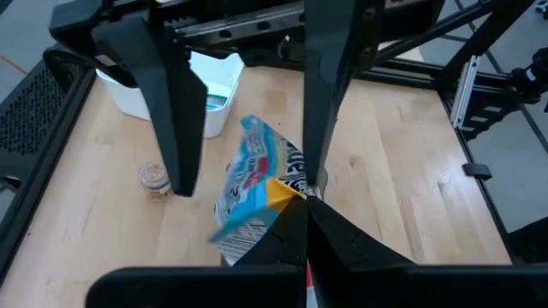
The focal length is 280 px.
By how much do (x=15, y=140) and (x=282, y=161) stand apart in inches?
33.33

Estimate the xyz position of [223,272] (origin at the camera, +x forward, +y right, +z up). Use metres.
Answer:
(0.035, -0.007, -0.015)

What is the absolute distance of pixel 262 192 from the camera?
10.4 cm

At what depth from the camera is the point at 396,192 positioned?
48.2 centimetres

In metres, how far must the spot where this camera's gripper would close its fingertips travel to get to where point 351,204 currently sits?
0.366

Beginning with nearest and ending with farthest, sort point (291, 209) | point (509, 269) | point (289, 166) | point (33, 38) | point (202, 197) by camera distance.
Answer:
point (509, 269) → point (291, 209) → point (289, 166) → point (202, 197) → point (33, 38)

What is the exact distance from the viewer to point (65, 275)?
0.326 metres

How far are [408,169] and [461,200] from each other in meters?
0.108

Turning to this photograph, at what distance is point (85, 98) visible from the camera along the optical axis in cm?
45.3

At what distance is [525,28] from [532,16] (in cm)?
32.4

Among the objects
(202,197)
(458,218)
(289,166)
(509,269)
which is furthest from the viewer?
(458,218)

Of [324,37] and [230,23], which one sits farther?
[230,23]

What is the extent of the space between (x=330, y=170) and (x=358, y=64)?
13.85 inches

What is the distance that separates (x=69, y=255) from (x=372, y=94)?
0.594 meters

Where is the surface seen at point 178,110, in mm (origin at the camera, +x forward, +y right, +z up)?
(123, -43, 21)

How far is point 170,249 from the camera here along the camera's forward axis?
36.5cm

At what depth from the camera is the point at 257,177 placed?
4.56 inches

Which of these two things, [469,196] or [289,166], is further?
[469,196]

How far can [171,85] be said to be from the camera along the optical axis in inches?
4.81

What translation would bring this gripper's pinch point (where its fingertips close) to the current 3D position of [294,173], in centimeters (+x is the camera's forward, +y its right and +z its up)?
(0.5, -0.2, 1.2)

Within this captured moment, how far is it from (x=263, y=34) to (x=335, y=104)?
0.211 ft

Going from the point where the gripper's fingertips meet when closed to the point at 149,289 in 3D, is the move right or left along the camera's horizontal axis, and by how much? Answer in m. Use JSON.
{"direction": "left", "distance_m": 0.027}

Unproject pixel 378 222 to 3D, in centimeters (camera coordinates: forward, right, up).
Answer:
(44.5, 16.5, -10.6)

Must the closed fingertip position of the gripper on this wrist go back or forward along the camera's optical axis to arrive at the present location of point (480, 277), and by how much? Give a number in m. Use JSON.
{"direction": "back", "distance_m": 0.075}

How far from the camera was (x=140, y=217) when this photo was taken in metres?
0.378

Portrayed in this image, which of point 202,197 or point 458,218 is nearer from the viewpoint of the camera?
point 202,197

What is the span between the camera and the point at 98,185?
1.274 feet
